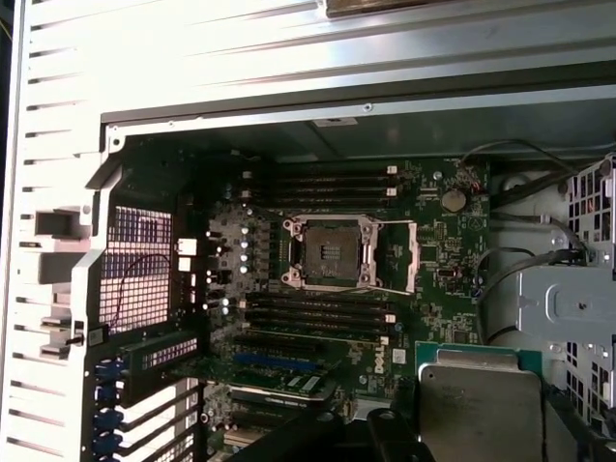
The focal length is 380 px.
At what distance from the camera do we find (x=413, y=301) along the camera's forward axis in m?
0.375

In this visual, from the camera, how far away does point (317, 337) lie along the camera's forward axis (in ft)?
1.298

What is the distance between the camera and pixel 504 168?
0.368 metres

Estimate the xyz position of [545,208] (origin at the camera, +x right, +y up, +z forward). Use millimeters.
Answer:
(224, 21, 359)

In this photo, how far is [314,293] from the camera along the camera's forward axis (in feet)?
1.308

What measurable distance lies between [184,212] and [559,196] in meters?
0.383

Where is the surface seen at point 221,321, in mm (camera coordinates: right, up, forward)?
(-98, -103, 434)

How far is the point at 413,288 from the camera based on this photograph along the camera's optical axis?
37.4cm

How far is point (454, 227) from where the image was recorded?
1.207 feet

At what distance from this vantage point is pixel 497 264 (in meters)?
0.358

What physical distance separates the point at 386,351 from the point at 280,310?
0.381ft

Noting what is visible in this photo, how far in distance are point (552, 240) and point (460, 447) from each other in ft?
0.920

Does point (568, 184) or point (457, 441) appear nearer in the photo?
point (457, 441)

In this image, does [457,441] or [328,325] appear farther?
[328,325]

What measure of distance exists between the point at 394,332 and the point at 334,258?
0.095 metres

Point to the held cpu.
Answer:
(482,406)

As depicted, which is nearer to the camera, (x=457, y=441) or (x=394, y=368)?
(x=457, y=441)

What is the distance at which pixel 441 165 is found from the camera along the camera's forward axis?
0.373m
